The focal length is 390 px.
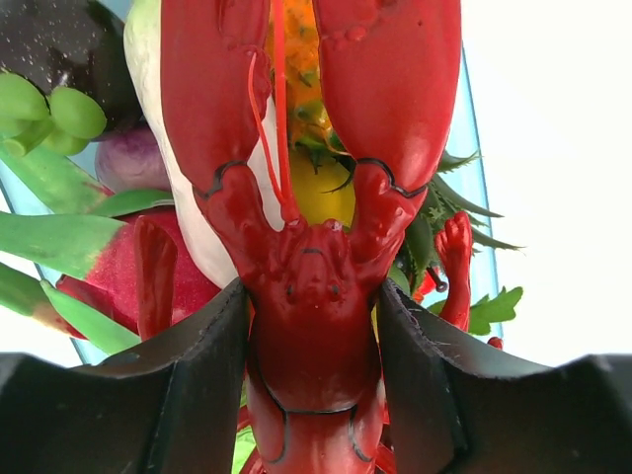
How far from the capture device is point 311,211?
8.36 inches

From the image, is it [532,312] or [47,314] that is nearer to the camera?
[47,314]

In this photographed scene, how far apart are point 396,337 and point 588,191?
13.30 inches

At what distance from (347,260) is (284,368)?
1.52 inches

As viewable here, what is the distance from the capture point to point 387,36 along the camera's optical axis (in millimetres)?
97

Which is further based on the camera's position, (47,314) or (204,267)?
(47,314)

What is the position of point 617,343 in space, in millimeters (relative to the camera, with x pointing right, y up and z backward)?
(311, -108, -399)

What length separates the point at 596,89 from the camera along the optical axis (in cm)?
32.5

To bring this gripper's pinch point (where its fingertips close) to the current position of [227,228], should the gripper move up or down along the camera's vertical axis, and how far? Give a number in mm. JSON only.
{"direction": "up", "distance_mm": 21}

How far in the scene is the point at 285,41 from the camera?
0.165 metres

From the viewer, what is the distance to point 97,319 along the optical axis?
0.544ft

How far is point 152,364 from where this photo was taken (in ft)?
0.227

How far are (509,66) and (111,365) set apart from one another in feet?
1.123

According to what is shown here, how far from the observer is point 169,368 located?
64 mm

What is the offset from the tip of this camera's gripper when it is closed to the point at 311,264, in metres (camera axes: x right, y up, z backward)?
(0.000, 0.011, 0.035)

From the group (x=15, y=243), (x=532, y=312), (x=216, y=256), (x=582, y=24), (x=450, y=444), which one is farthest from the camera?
(x=532, y=312)

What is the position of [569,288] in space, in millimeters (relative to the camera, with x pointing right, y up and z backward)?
(242, -47, -371)

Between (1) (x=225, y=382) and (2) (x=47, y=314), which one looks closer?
(1) (x=225, y=382)

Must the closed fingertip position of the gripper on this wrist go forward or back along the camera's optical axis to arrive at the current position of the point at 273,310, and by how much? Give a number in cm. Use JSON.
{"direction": "back", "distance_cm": 3.1}

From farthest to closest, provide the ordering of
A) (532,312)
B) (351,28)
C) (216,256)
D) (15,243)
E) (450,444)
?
(532,312) → (15,243) → (216,256) → (351,28) → (450,444)

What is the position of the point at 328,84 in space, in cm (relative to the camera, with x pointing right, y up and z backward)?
(0.2, 4.3, -10.6)

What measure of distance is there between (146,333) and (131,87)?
107 mm

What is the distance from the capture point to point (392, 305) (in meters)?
0.113

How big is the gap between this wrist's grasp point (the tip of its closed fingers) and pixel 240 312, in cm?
3.9

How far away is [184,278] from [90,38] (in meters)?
0.106

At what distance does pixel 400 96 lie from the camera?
101 mm

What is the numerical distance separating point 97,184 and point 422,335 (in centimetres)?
17.9
